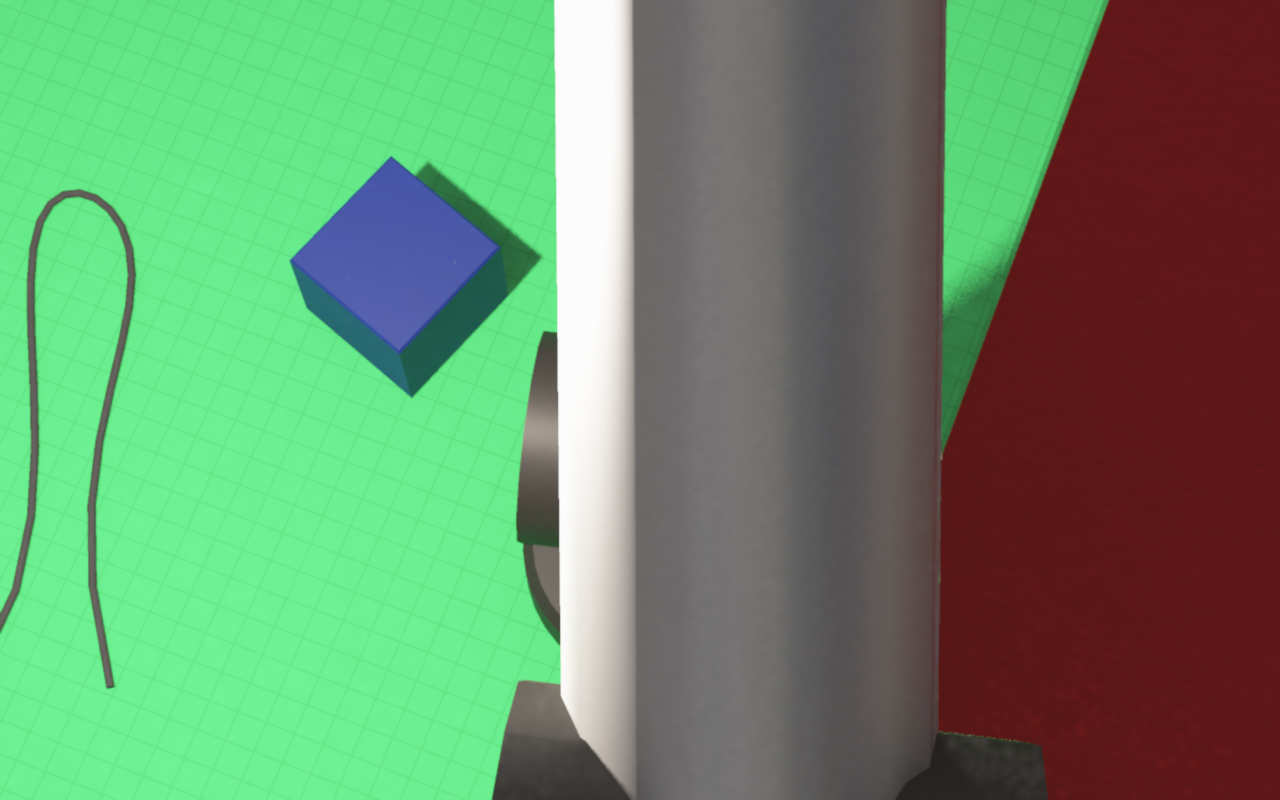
What distance is the cube @ <401, 276> from the camera at?
(a) 103.2 centimetres (b) 148.6 centimetres
Answer: (a) 103.2 centimetres
What distance is the surface at <948, 317> from the camera at?
(a) 50.3 centimetres (b) 23.3 centimetres (c) 108.6 centimetres (d) 10.8 centimetres
Answer: (c) 108.6 centimetres
What distance is the surface at <854, 450> from the camera at?
(a) 37.2 centimetres (b) 18.4 centimetres (c) 4.5 centimetres (d) 9.1 centimetres
Answer: (a) 37.2 centimetres
What distance is the surface at <555, 662> from the camera at?
(a) 53.9 centimetres (b) 104.6 centimetres
Answer: (b) 104.6 centimetres
What distance is the surface at <1246, 425> from the camera at?
(a) 113.2 centimetres (b) 34.8 centimetres (c) 203.9 centimetres (d) 62.8 centimetres
Answer: (c) 203.9 centimetres
What distance is the surface at <31, 350> from the camera at?
(a) 108.0 centimetres (b) 152.3 centimetres (c) 54.4 centimetres (d) 76.6 centimetres
Answer: (a) 108.0 centimetres
Using depth, how far is the surface at <589, 458> from the cube @ <401, 276>?
(a) 65.8 centimetres (b) 99.5 centimetres (c) 150.6 centimetres
Answer: (a) 65.8 centimetres
At what distance from the camera does the surface at <589, 458> appear?
(a) 75.0 centimetres (b) 38.2 centimetres (c) 19.4 centimetres
Answer: (b) 38.2 centimetres
